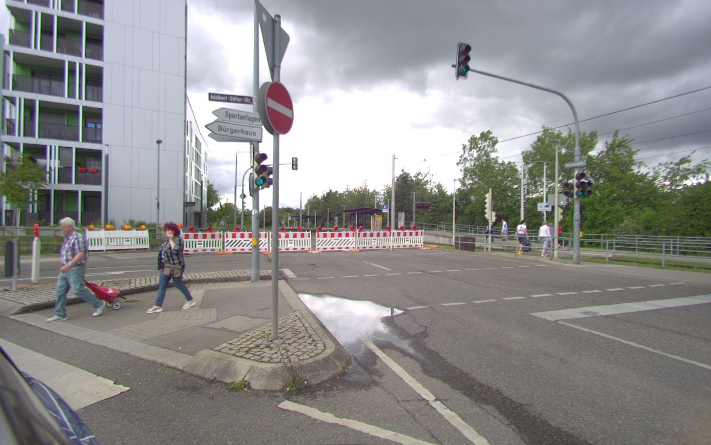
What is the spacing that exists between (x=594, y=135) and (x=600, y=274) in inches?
1214

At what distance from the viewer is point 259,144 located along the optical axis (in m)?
9.40

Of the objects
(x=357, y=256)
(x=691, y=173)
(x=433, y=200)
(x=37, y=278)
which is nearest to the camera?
(x=37, y=278)

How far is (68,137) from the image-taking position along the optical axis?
26.0m

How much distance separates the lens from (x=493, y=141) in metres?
43.3

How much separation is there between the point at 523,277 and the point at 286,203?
27.2 feet

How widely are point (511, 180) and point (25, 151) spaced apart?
42330 mm

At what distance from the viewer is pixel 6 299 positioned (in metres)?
7.00

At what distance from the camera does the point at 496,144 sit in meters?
43.3

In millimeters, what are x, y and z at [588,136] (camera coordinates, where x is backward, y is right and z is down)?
(-35589, 22981, -7929)

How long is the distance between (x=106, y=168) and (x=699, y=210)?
37024 millimetres

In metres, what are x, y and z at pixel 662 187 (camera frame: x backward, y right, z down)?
(-29.66, 25.08, -2.60)

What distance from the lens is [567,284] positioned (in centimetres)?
922

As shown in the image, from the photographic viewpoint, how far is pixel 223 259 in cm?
1680

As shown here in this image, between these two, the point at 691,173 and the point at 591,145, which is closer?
the point at 691,173

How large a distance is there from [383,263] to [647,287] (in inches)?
329

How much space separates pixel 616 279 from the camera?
9.72 m

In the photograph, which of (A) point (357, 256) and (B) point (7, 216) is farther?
(B) point (7, 216)

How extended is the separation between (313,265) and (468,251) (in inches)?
358

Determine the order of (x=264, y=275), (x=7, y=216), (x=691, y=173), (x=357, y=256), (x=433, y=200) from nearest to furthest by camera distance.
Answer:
(x=264, y=275), (x=357, y=256), (x=7, y=216), (x=691, y=173), (x=433, y=200)

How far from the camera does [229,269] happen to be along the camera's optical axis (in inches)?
498

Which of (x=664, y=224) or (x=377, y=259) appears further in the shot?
(x=664, y=224)

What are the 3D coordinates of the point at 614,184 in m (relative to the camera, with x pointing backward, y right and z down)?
(-31.03, 22.19, -3.00)
